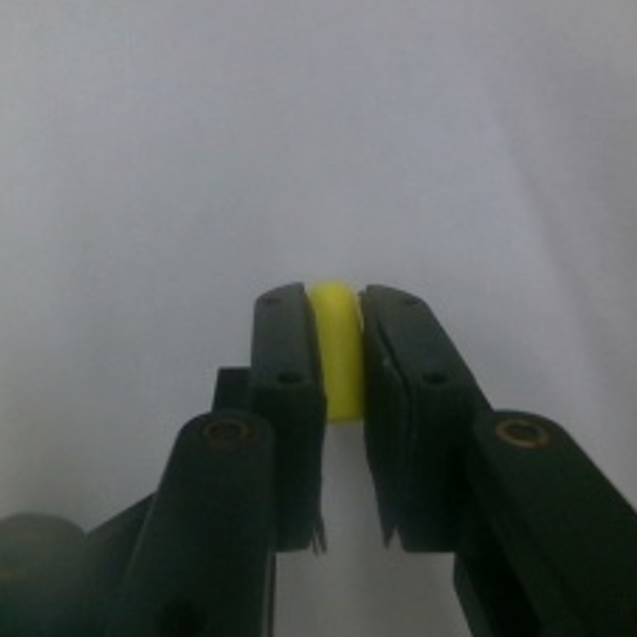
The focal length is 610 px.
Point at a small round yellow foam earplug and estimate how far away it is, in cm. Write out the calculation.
Location: (334, 297)
Opposite edges: (330, 284), (352, 417)
Size in pixels = √((352 − 330)² + (417 − 284)²) = 135 px
True size ≈ 2.1 cm
Distance from the camera = focal length × true size / size in pixels = 610 × 2.1 / 135 = 9.5 cm
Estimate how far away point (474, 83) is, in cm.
13.5
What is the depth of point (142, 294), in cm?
13.2
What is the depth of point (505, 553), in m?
0.058
